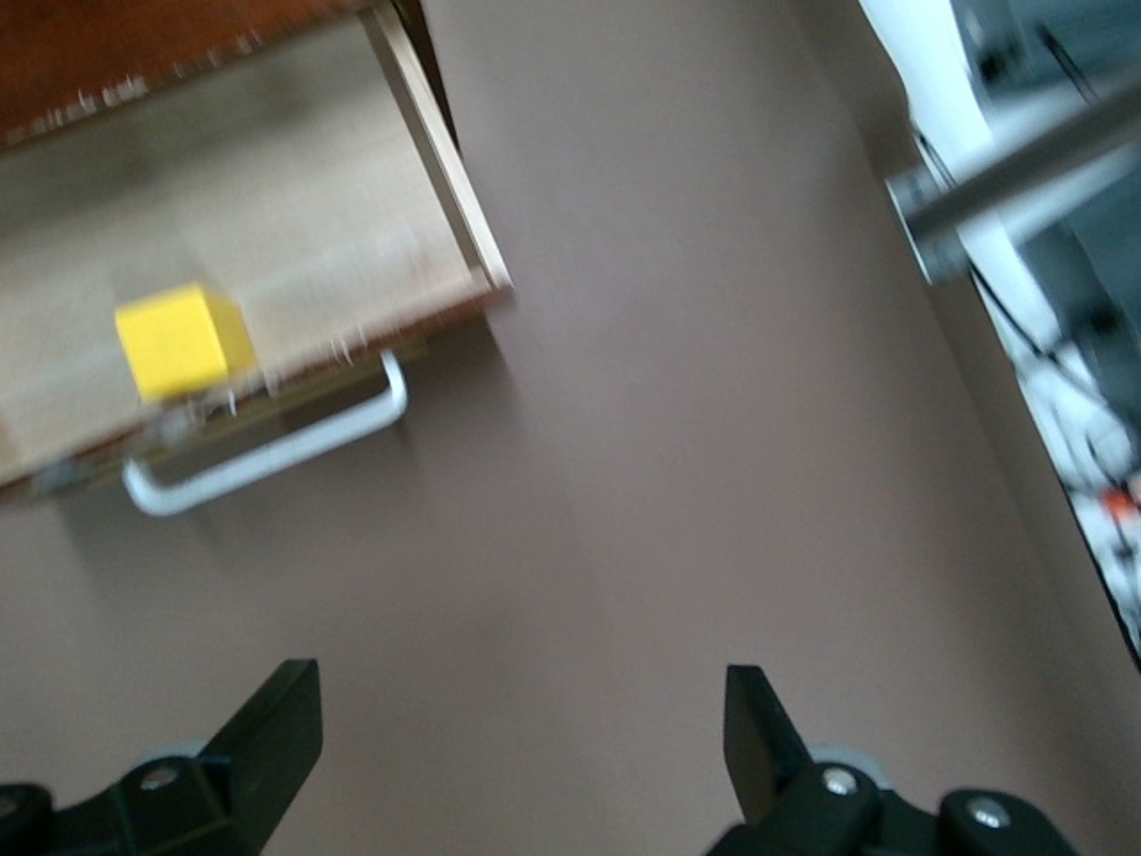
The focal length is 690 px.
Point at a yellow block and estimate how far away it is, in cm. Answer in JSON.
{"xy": [184, 337], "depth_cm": 35.4}
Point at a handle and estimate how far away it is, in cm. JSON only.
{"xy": [161, 500], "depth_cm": 37.7}
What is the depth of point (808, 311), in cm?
56.4
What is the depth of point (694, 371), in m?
0.559
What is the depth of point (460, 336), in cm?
54.9
